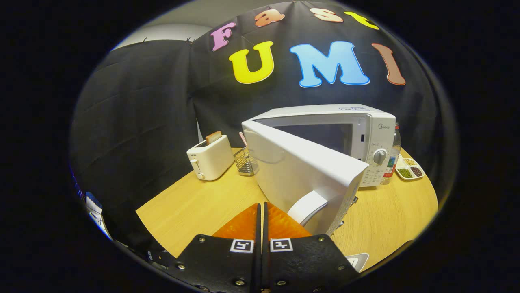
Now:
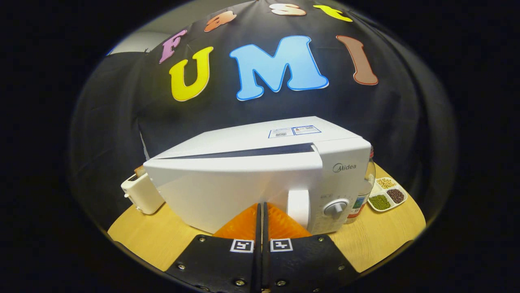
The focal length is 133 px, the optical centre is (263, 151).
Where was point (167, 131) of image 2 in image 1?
[227, 110]
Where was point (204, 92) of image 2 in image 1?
[269, 78]
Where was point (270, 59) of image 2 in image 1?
[325, 58]
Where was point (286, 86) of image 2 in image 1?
[338, 80]
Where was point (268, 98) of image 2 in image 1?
[325, 88]
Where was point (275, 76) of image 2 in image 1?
[330, 72]
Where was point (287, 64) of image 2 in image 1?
[338, 63]
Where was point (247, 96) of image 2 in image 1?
[308, 84]
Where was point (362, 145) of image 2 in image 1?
[391, 116]
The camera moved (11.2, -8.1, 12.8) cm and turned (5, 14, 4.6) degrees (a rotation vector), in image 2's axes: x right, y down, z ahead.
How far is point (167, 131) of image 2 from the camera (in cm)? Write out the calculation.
Match in image 1: (227, 110)
Lens distortion: too large to triangulate
Depth ≈ 61.7 cm
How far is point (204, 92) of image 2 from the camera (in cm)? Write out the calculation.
Match in image 1: (269, 78)
Lens distortion: too large to triangulate
Depth ≈ 50.2 cm
